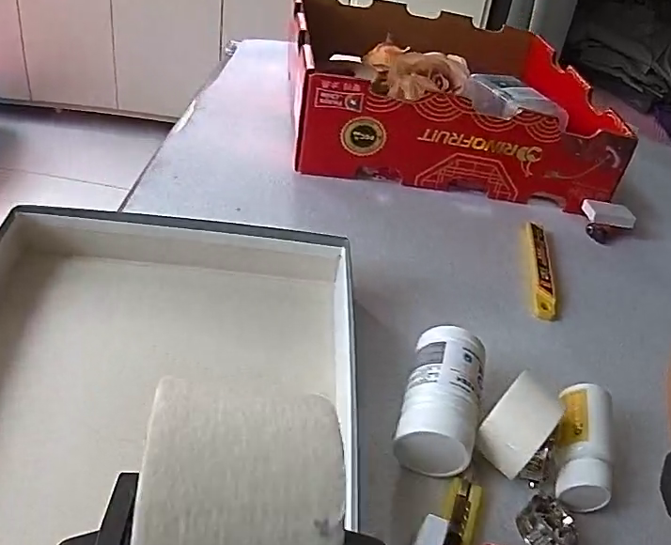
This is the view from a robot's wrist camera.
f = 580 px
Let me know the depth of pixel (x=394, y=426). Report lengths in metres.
0.293
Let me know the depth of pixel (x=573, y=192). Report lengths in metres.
0.479
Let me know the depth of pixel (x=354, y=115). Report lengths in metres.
0.420
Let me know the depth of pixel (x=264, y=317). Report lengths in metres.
0.325
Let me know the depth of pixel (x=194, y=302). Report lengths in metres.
0.323
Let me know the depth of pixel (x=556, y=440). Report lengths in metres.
0.279
